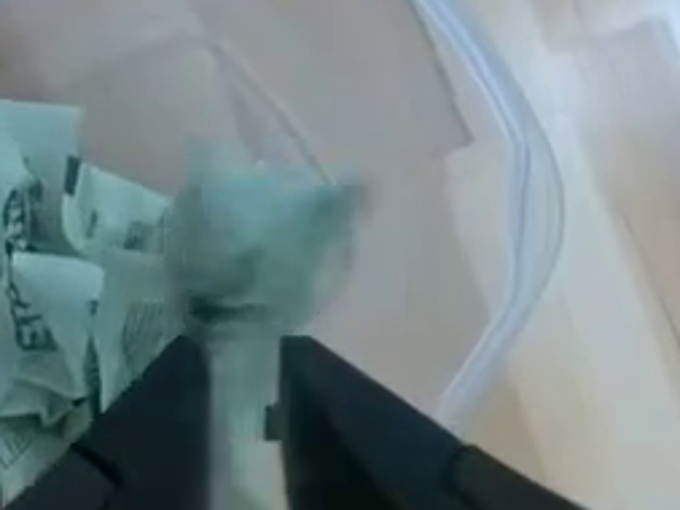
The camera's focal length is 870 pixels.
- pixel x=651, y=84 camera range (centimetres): 24.2
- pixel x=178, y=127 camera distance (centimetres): 17.7
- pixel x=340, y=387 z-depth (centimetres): 9.2
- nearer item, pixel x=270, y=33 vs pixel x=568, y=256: pixel x=270, y=33
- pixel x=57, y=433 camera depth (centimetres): 14.0
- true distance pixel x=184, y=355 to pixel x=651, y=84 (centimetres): 18.2
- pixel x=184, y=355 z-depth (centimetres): 9.8
